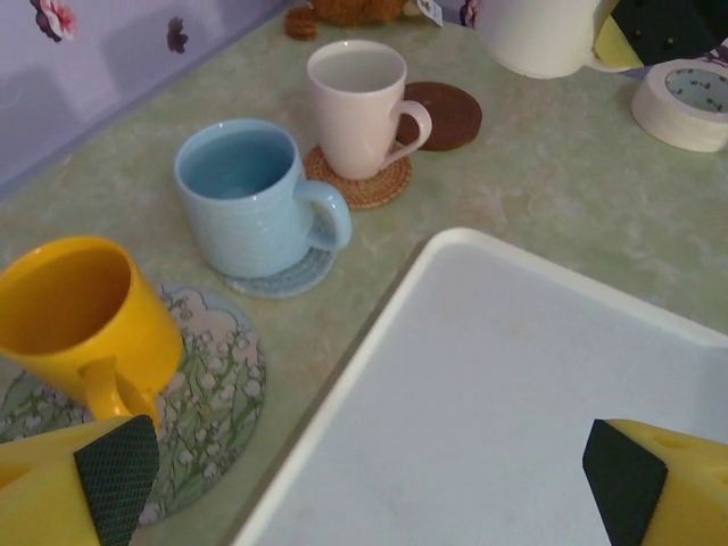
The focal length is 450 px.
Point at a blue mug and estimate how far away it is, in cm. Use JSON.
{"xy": [248, 226], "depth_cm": 31.7}
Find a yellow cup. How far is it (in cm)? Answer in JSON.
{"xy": [84, 323], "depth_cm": 31.6}
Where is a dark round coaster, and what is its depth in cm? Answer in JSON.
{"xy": [456, 113], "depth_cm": 48.8}
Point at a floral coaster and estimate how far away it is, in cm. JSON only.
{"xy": [211, 403], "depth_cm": 31.2}
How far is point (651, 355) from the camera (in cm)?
33.3
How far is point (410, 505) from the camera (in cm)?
27.6
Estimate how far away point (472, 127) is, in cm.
47.6
